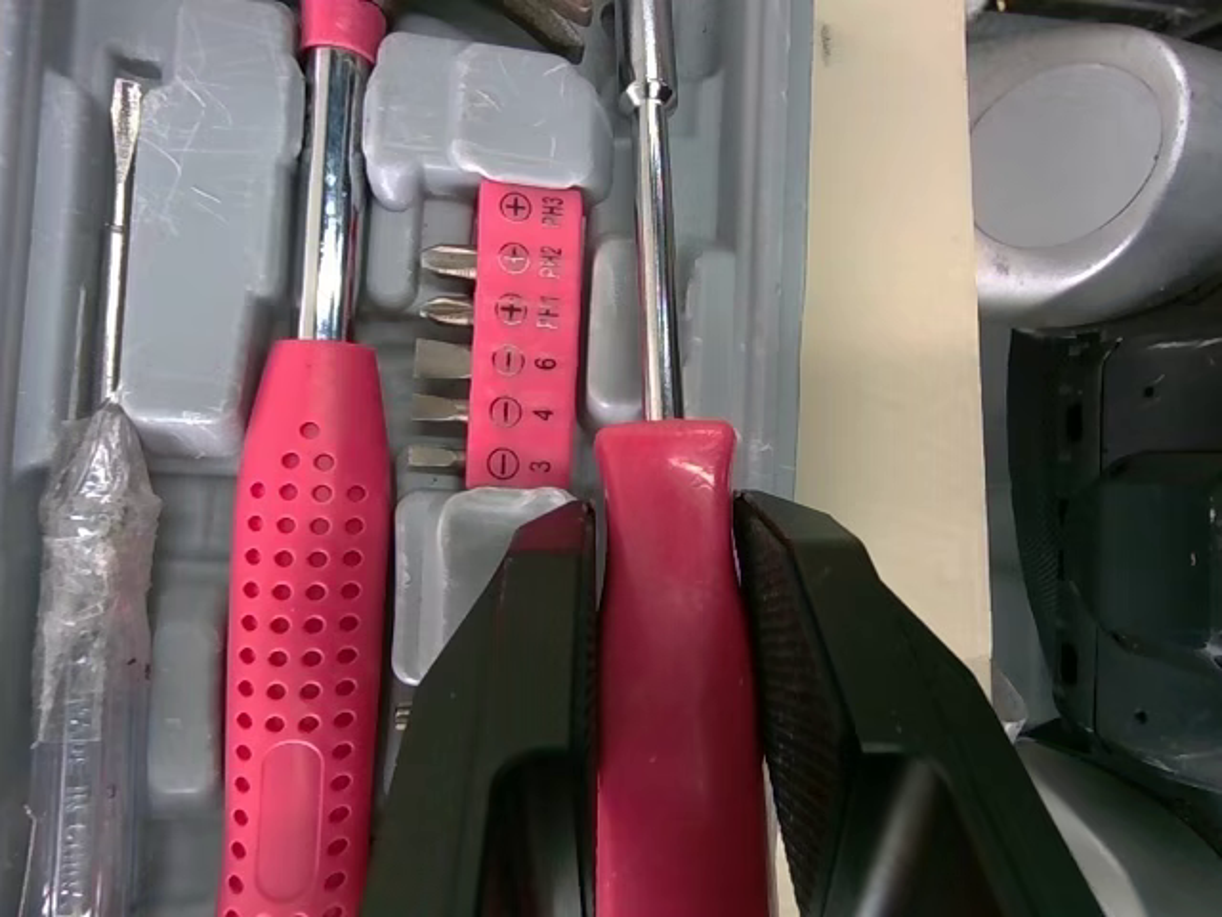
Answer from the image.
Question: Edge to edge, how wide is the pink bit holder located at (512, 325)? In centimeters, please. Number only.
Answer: 1.7

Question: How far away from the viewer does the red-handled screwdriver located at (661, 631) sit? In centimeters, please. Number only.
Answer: 8.5

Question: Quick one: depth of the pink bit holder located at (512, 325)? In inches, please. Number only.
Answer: 4.7

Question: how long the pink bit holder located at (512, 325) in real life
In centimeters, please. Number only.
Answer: 4.9

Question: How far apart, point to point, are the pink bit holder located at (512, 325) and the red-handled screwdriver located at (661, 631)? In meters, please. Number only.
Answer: 0.058

